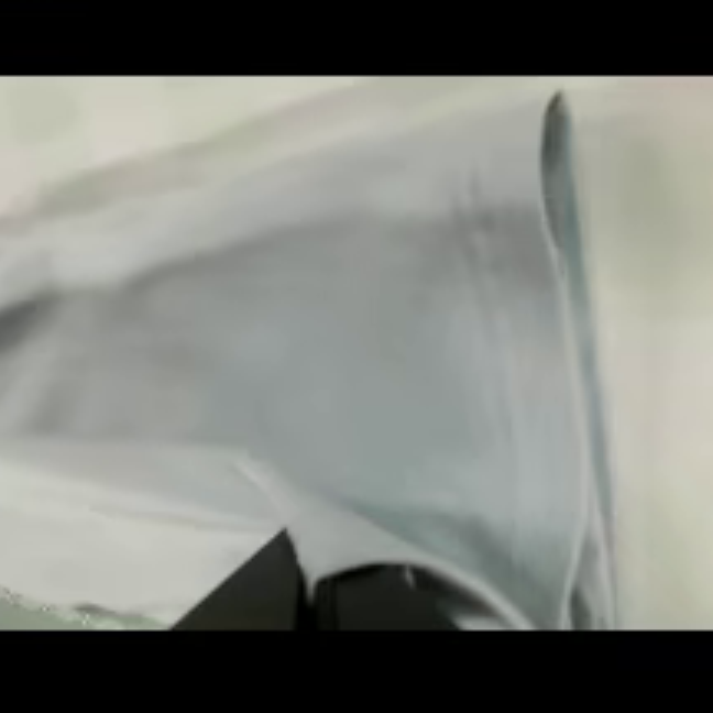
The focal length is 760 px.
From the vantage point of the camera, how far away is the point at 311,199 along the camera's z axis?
22.7cm

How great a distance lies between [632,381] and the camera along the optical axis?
0.198 meters

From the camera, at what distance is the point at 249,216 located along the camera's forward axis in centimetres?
24.0

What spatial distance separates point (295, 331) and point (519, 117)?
97 mm

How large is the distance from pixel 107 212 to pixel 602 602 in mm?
212

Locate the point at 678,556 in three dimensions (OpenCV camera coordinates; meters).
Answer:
(0.085, 0.053, 0.206)

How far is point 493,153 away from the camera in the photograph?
0.198 m

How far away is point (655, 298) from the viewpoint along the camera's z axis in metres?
0.190

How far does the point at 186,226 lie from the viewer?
0.254 metres

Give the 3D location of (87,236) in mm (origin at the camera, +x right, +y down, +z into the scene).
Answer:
(-101, -46, 282)

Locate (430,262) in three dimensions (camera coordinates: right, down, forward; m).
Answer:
(0.021, -0.026, 0.217)

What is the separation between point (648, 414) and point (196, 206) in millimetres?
152

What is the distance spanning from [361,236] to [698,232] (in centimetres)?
8.8

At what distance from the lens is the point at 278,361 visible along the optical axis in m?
0.256

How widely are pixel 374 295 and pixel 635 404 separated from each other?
0.258 feet

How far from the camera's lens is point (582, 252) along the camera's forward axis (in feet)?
0.641

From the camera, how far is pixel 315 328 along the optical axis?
0.799 ft

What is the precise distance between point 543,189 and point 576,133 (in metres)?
0.015
